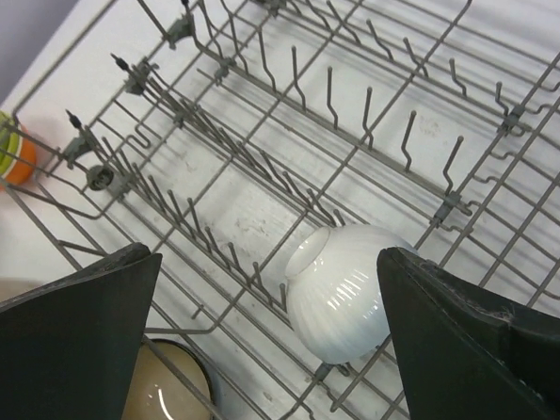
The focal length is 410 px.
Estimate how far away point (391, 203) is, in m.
0.44
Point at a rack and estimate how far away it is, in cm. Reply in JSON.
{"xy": [497, 151], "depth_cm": 41.8}
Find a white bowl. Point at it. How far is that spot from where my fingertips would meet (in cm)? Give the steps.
Where the fingertips would meet: at (265, 254), depth ~ 14.9 cm
White bowl: at (336, 309), depth ~ 29.0 cm
Ahead = object depth - fingertip depth = 29.0 - 14.9 = 14.1 cm
Right of the fingertips ~ 4.8 cm
Down from the fingertips ~ 5.6 cm
Straight-line distance = sqrt(ahead**2 + right**2 + down**2) = sqrt(14.1**2 + 4.8**2 + 5.6**2) = 15.9 cm
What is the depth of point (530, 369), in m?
0.06
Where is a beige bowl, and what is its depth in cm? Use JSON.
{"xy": [164, 408], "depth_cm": 42.2}
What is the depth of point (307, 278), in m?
0.31
